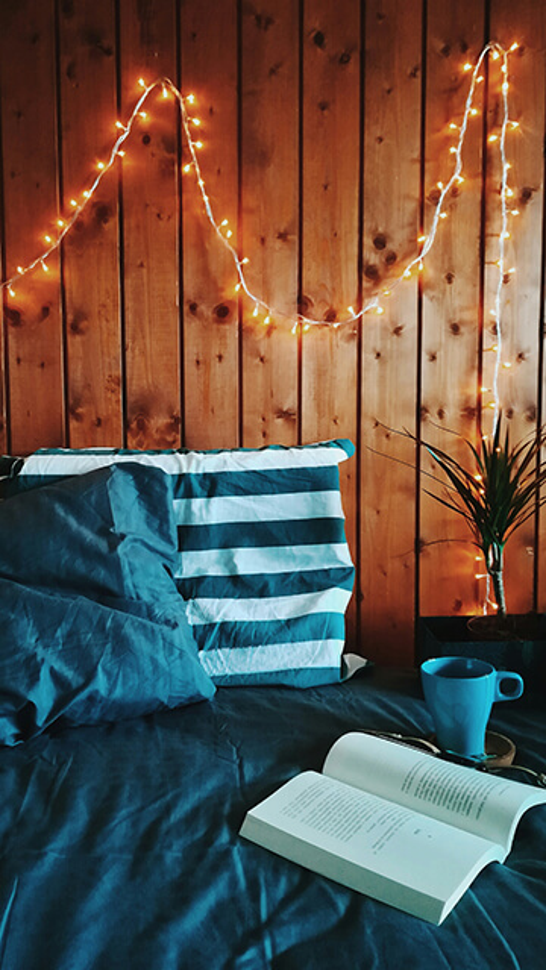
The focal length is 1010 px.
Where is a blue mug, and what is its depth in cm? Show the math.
Position in the image: (464, 700)
Opposite edges: (455, 752), (472, 658)
Apparent size = sqrt((472 - 455)^2 + (752 - 658)^2) = 96 px
Actual size ≈ 9.7 cm
Distance = focal length * actual size / apparent size = 1010 * 9.7 / 96 = 102.1 cm
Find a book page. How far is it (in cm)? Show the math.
Position in the image: (369, 844)
Opposite edges: (257, 808), (472, 878)
Apparent size = sqrt((472 - 257)^2 + (878 - 808)^2) = 226 px
Actual size ≈ 19.1 cm
Distance = focal length * actual size / apparent size = 1010 * 19.1 / 226 = 85.4 cm
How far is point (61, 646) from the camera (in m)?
1.105
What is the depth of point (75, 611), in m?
1.128
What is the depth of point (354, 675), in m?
1.330
